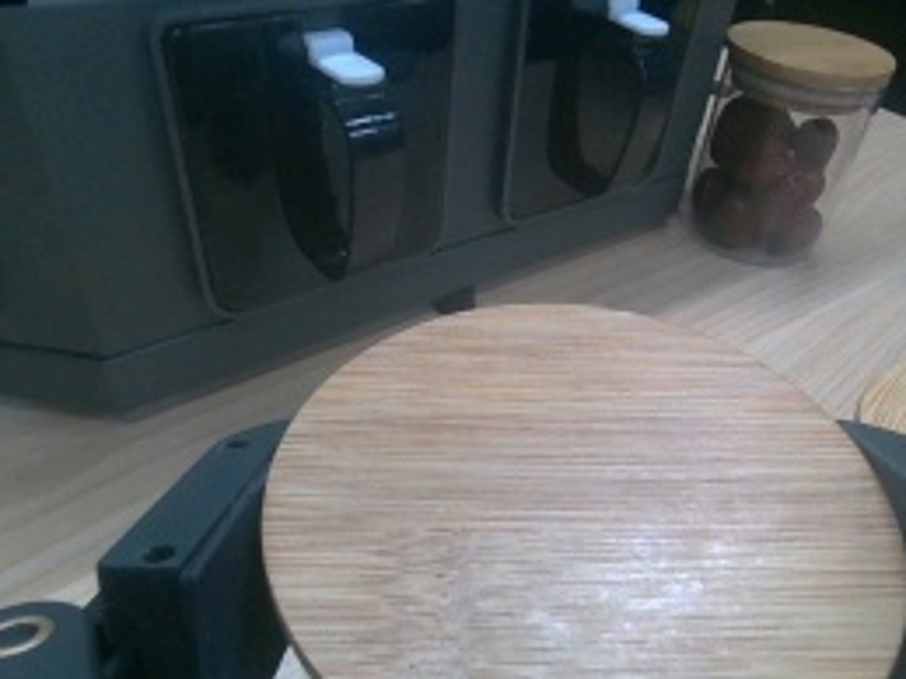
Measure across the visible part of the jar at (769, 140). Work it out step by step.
Actual span ~ 4.6 cm
Opposite edges: (708, 125), (847, 161)
Span in pixels = sqrt((847 - 708)**2 + (161 - 125)**2) = 144 px
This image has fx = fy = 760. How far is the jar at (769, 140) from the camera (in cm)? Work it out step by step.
Depth = focal length * actual span / span in pixels = 760 * 4.6 / 144 = 24.3 cm
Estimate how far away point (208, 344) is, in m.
0.171
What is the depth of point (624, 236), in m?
0.267
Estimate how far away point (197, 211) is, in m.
0.147
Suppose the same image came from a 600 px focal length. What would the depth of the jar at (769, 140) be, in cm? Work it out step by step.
Depth = focal length * actual span / span in pixels = 600 * 4.6 / 144 = 19.2 cm
